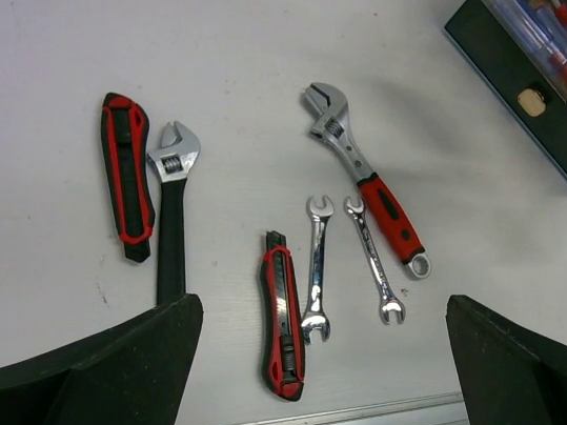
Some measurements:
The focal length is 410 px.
When the red-handled adjustable wrench at [363, 178] and the dark-handled adjustable wrench at [169, 226] are slid together sideways, which edge of the dark-handled adjustable wrench at [169, 226] makes contact, left or right?
Options: left | right
=> right
Would moving the red-handled adjustable wrench at [363, 178] a bit to the left, as the camera sees it, bring it sideways closer to the dark-handled adjustable wrench at [169, 226]?
Options: no | yes
=> yes
